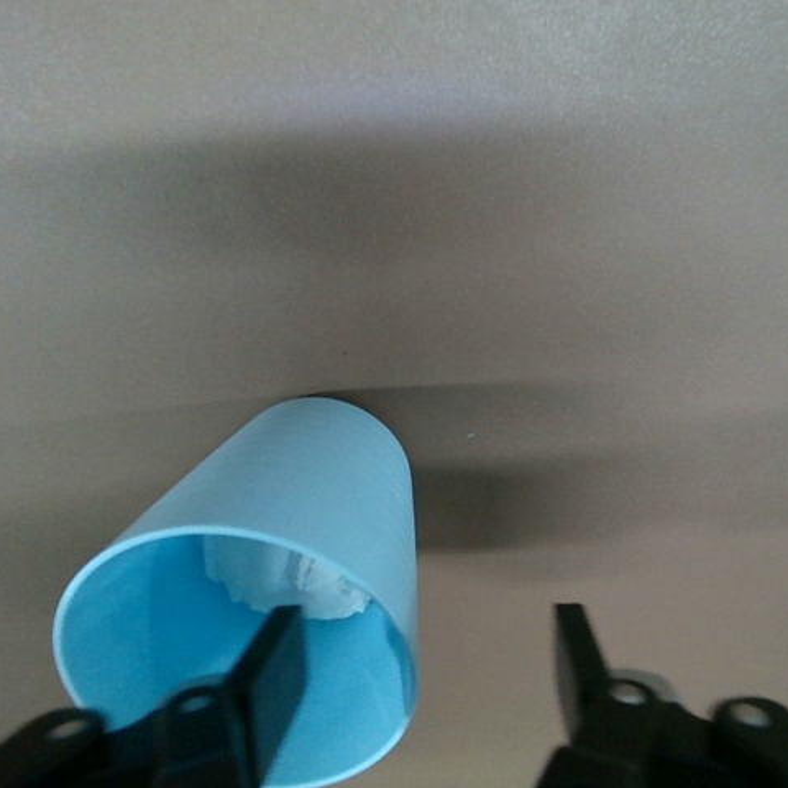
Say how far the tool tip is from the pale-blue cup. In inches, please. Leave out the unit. 2.1
